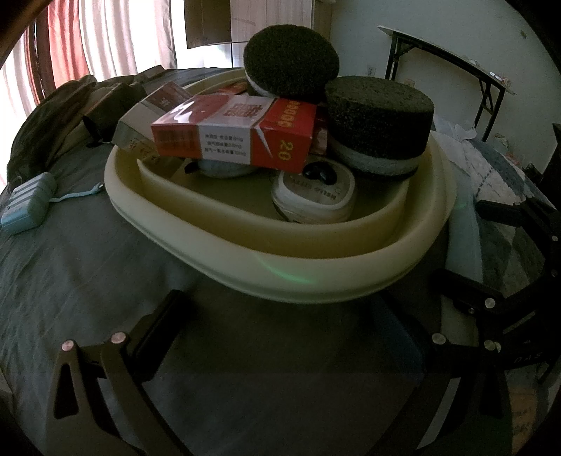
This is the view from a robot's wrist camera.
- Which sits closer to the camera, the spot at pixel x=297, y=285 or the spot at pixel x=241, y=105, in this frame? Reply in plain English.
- The spot at pixel x=297, y=285, by the look of it.
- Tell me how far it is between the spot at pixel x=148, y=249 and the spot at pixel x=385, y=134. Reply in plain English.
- ~0.155 m
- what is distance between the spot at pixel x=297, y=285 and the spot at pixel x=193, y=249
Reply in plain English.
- Straight line: 0.044 m.
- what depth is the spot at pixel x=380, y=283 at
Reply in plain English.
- Roughly 0.076 m.
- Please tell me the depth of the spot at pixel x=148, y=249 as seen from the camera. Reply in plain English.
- Maybe 0.123 m.
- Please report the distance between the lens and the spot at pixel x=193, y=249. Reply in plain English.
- Estimated at 0.082 m.
